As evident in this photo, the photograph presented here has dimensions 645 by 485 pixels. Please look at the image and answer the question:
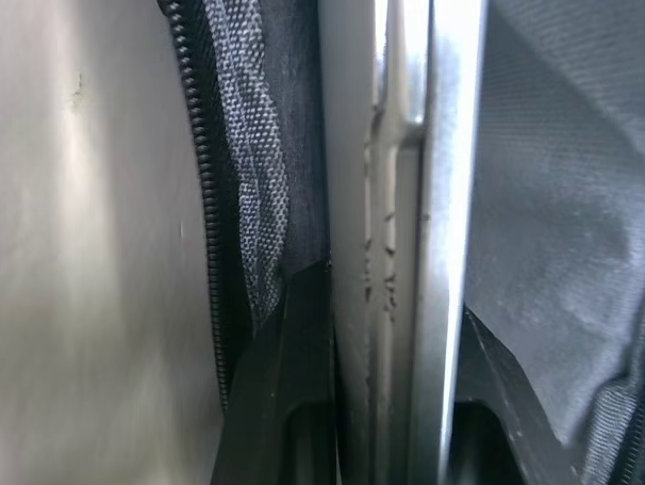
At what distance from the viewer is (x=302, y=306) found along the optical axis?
0.069m

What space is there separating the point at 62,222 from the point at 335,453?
0.068 metres

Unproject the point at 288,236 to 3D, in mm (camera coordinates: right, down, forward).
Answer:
(-7, -1, 85)

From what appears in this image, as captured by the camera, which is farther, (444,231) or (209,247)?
(209,247)

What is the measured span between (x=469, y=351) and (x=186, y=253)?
0.061 m

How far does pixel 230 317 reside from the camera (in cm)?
8.6

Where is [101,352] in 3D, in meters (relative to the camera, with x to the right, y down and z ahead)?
(-0.048, 0.024, 0.091)

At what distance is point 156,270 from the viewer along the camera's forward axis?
93 millimetres

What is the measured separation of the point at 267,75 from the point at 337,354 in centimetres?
4.9

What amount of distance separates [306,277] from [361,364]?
0.020 meters

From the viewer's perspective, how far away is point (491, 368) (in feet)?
0.209

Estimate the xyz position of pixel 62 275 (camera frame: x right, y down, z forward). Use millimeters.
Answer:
(-53, 7, 86)

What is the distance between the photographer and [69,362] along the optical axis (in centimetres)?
8.8

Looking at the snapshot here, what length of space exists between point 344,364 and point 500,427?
0.076 feet

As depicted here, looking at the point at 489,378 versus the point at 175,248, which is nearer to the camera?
the point at 489,378

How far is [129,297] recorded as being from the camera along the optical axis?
0.092 m

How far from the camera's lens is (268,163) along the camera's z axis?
0.258 feet

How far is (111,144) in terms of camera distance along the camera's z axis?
0.084 meters

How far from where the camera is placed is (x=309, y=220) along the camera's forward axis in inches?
3.35

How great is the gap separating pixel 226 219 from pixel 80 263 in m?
0.033

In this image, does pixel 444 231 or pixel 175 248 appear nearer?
pixel 444 231
